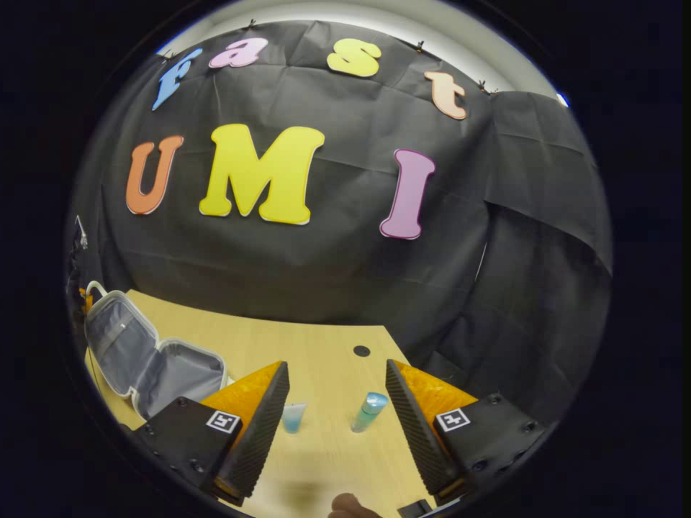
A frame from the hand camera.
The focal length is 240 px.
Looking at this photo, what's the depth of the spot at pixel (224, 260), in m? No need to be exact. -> 0.67 m
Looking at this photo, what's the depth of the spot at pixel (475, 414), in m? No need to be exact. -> 0.06 m
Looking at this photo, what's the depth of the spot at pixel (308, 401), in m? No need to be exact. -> 0.45 m
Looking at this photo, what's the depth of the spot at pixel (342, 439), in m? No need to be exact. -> 0.35 m
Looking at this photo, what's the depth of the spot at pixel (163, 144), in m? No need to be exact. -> 0.53 m
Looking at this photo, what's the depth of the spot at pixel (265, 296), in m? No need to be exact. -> 0.73 m
